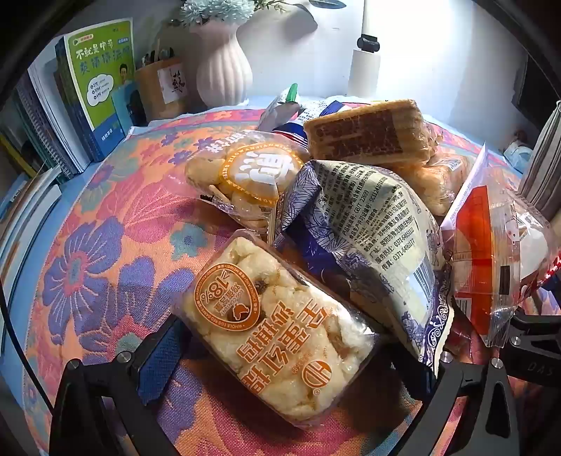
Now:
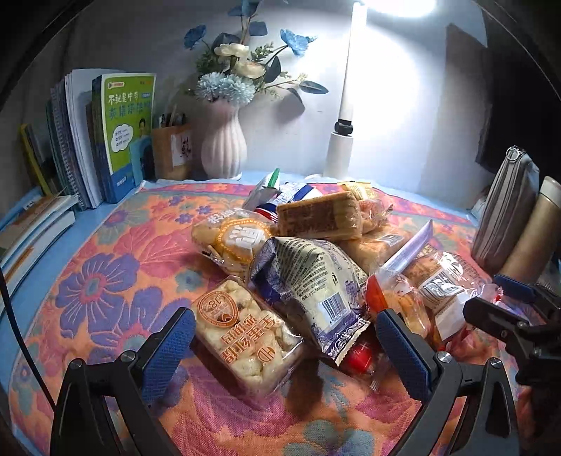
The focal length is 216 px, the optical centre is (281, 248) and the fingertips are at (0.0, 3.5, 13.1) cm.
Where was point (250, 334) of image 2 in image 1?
[286, 341]
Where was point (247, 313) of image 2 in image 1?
[275, 299]
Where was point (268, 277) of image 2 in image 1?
[311, 225]
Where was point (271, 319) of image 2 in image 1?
[319, 307]
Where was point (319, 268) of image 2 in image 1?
[401, 210]
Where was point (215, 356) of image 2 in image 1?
[235, 377]
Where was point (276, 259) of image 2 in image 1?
[322, 195]
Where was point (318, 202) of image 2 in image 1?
[368, 113]
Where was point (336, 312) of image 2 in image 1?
[429, 285]
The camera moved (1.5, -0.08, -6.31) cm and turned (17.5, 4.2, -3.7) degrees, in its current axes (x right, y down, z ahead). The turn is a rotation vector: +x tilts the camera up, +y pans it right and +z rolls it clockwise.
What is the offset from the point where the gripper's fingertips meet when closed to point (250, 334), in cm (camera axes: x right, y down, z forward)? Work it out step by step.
Same point in image 1: (286, 341)
Lens distortion: small
Corrected for the turn = (286, 341) rotated by (-17.5, -4.2, 3.7) degrees = (260, 434)
Parallax in y = 434 - 334 = 100 px
Pixels from centre = 434 - 248 = 186 px
Depth = (focal length * move down - pixels from centre * move ahead) / parallax = (216 * (-0.08) - 186 * (-6.31)) / 100 = (-17.28 - (-1173.66)) / 100 = 1156.38 / 100 = 11.6 cm
Right of the camera: about -1.8 cm
Down from the camera: about 4.9 cm
From the fingertips = (right, down, depth) - fingertips = (-1.8, 4.9, 11.6) - (0.0, 3.5, 13.1) = (-1.8, 1.4, -1.5) cm
Is that point where the fingertips would close? yes
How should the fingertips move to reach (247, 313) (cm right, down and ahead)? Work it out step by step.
Same point in image 1: (275, 299)
Lens distortion: small
Corrected for the turn = (275, 299) rotated by (-17.5, -4.2, 3.7) degrees = (251, 376)
Parallax in y = 376 - 313 = 63 px
Pixels from centre = 376 - 248 = 128 px
Depth = (focal length * move down - pixels from centre * move ahead) / parallax = (216 * (-0.08) - 128 * (-6.31)) / 63 = (-17.28 - (-807.68)) / 63 = 790.4 / 63 = 12.5 cm
Right of the camera: about -2.1 cm
Down from the camera: about 4.0 cm
From the fingertips = (right, down, depth) - fingertips = (-2.1, 4.0, 12.5) - (0.0, 3.5, 13.1) = (-2.1, 0.5, -0.6) cm
Is that point where the fingertips would close? maybe
